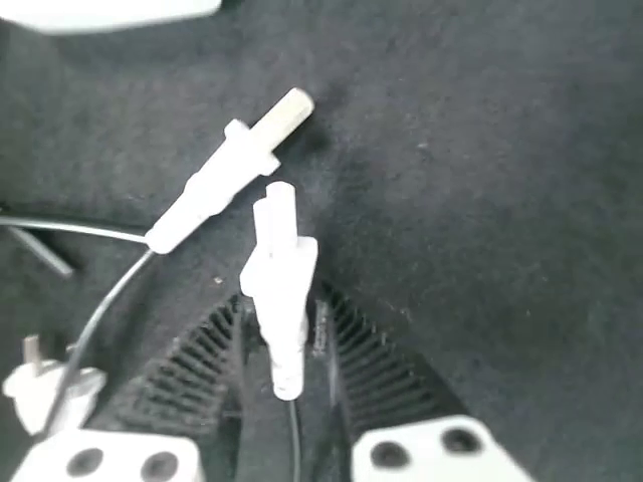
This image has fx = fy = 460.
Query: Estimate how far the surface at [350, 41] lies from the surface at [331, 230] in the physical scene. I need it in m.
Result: 0.049 meters
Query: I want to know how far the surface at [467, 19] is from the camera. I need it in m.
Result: 0.112 meters
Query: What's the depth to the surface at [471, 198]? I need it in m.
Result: 0.124 meters
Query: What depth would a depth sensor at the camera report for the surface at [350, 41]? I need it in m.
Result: 0.114 meters
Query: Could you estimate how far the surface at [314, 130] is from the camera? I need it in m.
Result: 0.120 meters
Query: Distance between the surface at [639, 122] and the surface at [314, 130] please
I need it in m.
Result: 0.083 meters
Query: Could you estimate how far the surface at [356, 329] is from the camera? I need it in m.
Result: 0.109 meters
